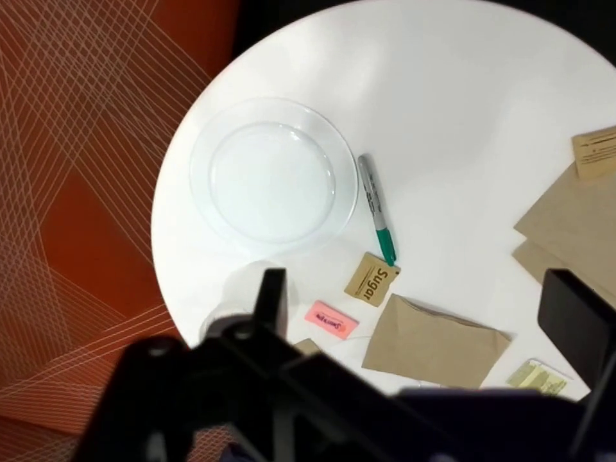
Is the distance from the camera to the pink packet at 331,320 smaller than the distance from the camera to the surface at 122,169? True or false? true
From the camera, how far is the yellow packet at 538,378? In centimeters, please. roughly 60.3 centimetres
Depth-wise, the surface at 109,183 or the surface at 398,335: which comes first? the surface at 398,335
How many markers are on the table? There is one marker on the table.
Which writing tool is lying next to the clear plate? The marker with the green cap
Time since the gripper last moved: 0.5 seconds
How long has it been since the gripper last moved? It has been 0.5 seconds since the gripper last moved.
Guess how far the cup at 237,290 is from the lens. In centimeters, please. roughly 57.9 centimetres
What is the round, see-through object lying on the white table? It is a clear plate.
